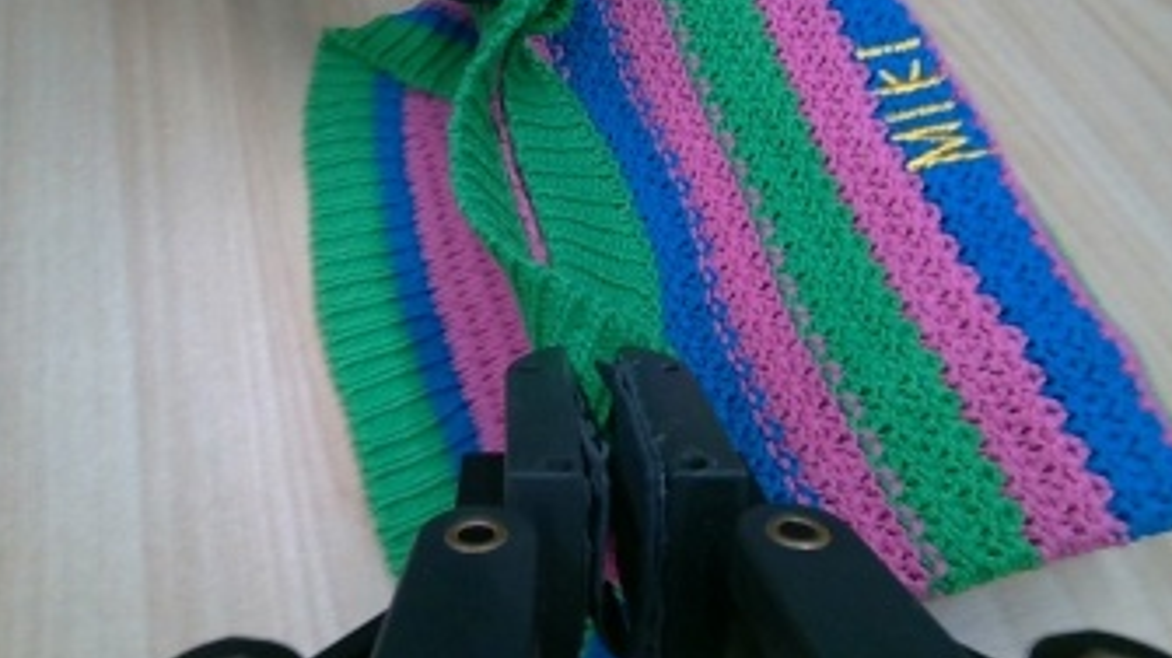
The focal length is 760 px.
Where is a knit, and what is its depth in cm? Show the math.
Position in the image: (662, 155)
Opposite edges: (316, 266), (1068, 266)
Size in pixels = 1068 - 316 = 752 px
Real size ≈ 14.1 cm
Distance = focal length · real size / size in pixels = 760 · 14.1 / 752 = 14.2 cm
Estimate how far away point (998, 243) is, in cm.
12.9
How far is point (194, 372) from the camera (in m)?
0.152
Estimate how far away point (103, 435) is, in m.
0.146
